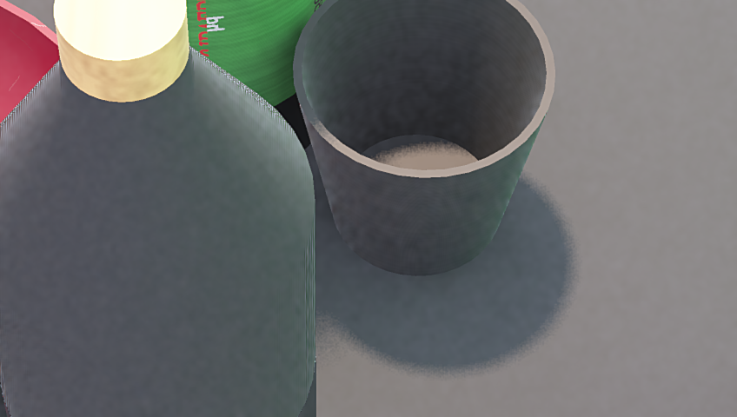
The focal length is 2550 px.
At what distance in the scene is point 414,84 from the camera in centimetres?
91.7

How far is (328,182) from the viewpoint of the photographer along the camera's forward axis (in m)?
0.876

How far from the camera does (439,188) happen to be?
2.755 feet

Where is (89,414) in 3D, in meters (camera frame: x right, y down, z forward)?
(-0.071, 0.053, 0.651)

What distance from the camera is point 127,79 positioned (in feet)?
1.890

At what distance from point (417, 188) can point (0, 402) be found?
0.539 feet

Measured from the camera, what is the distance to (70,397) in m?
0.647

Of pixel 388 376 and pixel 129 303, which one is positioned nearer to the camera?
pixel 129 303

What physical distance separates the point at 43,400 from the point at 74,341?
42 mm

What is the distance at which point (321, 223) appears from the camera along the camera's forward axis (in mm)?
918

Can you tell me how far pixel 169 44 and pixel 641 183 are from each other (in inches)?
15.15

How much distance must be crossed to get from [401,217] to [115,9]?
0.296 m

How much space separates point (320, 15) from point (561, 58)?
0.129m

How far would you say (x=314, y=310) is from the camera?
682 millimetres

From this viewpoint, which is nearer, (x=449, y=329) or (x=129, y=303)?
(x=129, y=303)

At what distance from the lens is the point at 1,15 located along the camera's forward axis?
916 mm

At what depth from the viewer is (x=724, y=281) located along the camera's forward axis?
907 millimetres

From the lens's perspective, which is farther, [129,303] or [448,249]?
[448,249]

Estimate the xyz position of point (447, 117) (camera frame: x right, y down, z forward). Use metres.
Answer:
(0.029, -0.033, 0.926)

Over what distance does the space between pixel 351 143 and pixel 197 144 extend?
32.3cm

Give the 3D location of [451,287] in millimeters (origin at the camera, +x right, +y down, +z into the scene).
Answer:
(29, 28, 904)
